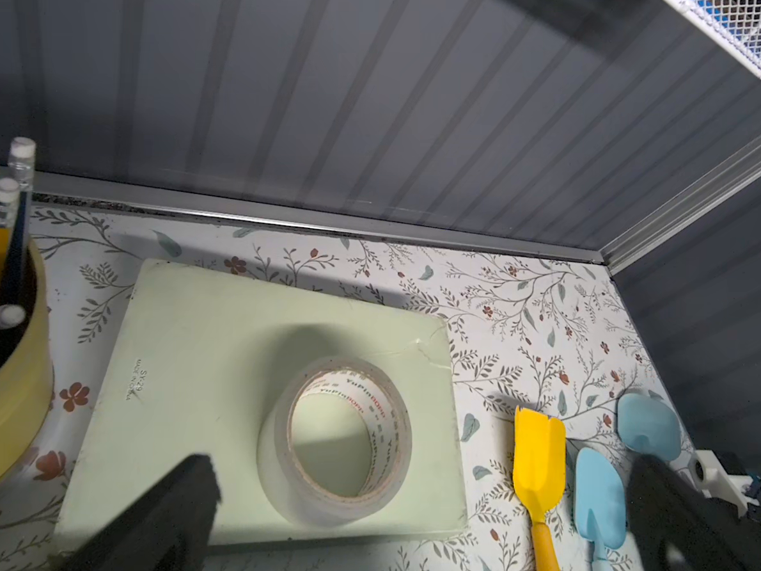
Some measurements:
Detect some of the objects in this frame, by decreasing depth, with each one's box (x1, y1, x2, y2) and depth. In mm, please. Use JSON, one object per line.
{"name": "pale green box", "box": [55, 259, 467, 551], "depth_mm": 304}
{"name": "clear tape roll", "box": [258, 357, 412, 527], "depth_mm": 259}
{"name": "pencil", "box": [1, 137, 36, 302], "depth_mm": 166}

